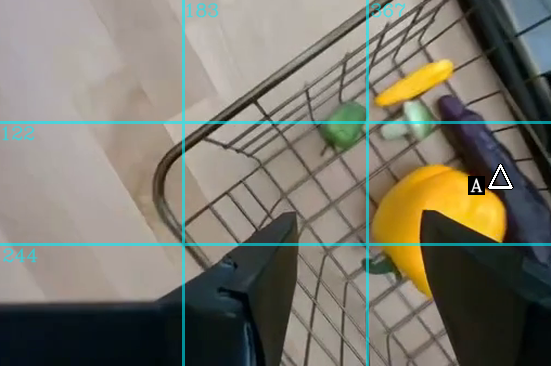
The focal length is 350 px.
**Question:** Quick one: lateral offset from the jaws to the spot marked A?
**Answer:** Right 11.6 cm

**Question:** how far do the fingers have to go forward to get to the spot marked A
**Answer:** 13.3 cm

